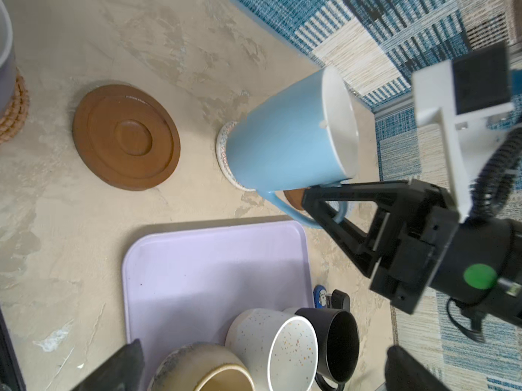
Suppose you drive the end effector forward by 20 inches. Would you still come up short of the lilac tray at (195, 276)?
No.
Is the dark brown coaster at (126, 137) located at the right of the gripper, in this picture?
No.
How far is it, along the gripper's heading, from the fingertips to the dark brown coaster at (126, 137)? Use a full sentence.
Depth-wise, along the approach, the dark brown coaster at (126, 137) lies in front of the fingers by 0.227 metres.
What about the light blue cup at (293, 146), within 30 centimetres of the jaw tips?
Yes.
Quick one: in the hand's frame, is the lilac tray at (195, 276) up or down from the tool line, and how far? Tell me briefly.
The gripper should go 0.119 metres down.
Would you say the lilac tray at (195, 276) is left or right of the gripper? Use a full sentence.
The lateral correction needed for the lilac tray at (195, 276) is to the left.
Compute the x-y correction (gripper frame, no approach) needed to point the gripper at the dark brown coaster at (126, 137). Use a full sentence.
It's 0.148 metres to the left and 0.036 metres up in the gripper's frame.
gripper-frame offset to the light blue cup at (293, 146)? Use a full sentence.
Shift 0.025 metres to the right, 0.047 metres up and 0.127 metres forward.
